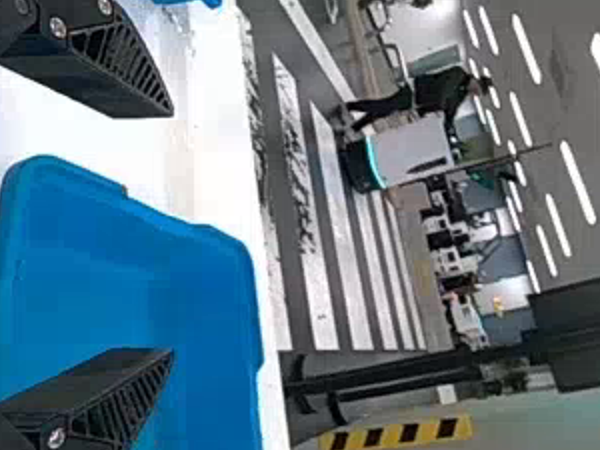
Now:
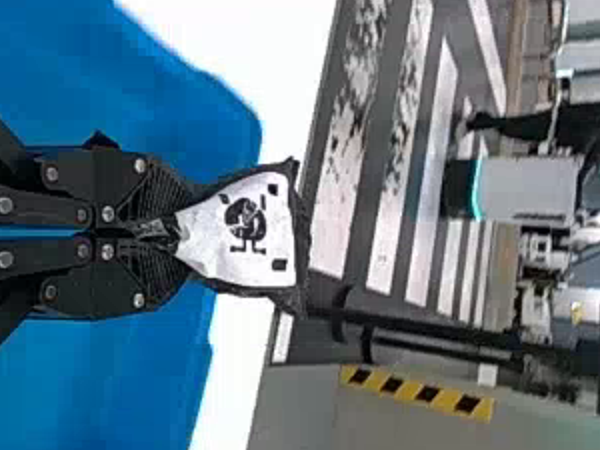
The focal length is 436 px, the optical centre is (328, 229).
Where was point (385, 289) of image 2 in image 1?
[333, 345]
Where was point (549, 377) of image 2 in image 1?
[498, 373]
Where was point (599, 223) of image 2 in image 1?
[488, 221]
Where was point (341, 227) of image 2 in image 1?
[276, 300]
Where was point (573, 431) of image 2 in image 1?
[543, 415]
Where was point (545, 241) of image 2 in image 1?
[451, 251]
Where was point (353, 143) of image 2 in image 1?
[263, 218]
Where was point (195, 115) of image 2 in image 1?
[193, 261]
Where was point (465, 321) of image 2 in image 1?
[411, 348]
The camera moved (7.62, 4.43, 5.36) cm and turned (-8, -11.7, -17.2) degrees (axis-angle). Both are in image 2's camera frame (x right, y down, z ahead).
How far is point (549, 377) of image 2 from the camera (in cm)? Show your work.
Same point in image 1: (498, 373)
Lens distortion: small
With the camera's turn undone = (498, 373) rotated by (8, 11.7, 17.2) degrees = (553, 378)
Parallax in x = 553 - 549 = 4 px, too small to triangulate
Estimated depth ≈ 1091.2 cm
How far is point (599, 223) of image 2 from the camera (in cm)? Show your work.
Same point in image 1: (488, 221)
Lens distortion: small
With the camera's turn undone = (488, 221) rotated by (8, 11.7, 17.2) degrees = (603, 224)
Parallax in x = 603 - 599 = 4 px, too small to triangulate
Estimated depth ≈ 1073.9 cm
